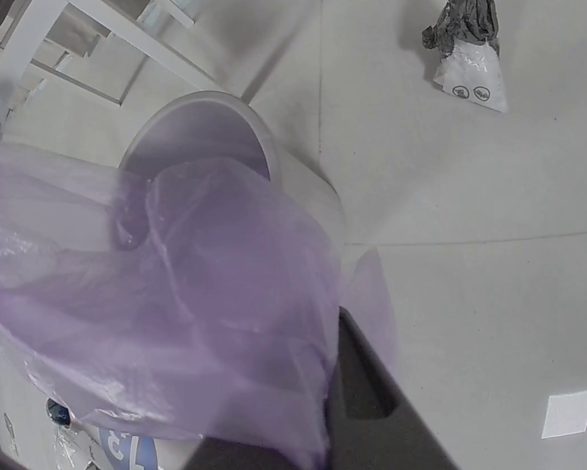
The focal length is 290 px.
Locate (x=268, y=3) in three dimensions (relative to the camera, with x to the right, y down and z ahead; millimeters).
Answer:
(-65, -511, 524)

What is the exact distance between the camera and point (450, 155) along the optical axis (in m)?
0.362

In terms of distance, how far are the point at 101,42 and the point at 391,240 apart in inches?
51.58

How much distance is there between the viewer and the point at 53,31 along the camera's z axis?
30.70 inches

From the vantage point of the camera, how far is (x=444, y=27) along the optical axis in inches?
10.71

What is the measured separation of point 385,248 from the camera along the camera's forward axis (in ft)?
1.324

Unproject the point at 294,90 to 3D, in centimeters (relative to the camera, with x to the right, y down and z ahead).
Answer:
(0.0, -25.6, 48.0)

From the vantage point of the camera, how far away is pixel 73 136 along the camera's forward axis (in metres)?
0.900

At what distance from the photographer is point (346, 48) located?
436 mm

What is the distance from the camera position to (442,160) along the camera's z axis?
367 mm

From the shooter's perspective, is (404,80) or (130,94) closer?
(404,80)

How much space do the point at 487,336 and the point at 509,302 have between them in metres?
0.052

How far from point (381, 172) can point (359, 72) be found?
178 mm

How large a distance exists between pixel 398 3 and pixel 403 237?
0.410 meters

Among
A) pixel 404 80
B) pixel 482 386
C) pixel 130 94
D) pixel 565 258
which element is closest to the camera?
pixel 565 258

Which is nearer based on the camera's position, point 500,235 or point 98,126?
point 500,235

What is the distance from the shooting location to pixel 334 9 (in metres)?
0.448

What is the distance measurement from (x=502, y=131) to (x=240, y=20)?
0.600 meters

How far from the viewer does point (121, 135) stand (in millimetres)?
728

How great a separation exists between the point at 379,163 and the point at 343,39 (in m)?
0.246

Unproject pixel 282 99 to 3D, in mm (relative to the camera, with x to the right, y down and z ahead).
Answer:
(-22, -242, 490)

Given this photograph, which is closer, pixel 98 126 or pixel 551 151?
pixel 551 151

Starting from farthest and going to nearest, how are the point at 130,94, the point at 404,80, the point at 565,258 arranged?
the point at 130,94 → the point at 404,80 → the point at 565,258
